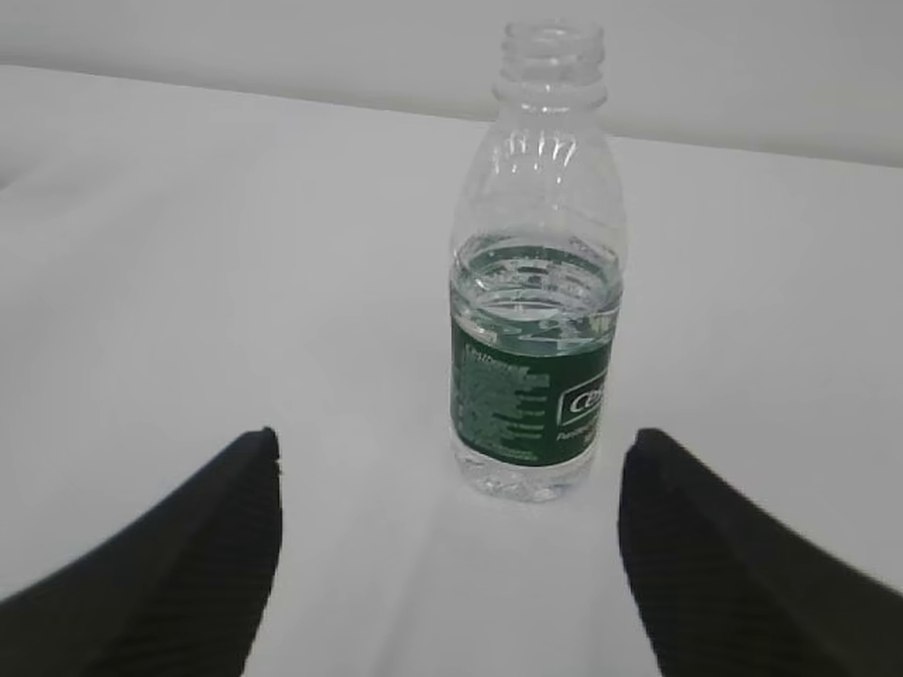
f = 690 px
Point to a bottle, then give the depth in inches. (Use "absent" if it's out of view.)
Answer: column 539, row 282, 9.1 in
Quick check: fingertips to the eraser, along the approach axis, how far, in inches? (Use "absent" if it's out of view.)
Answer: absent
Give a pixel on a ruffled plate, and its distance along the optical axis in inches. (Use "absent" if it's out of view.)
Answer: absent
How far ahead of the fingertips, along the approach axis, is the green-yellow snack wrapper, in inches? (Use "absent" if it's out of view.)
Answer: absent
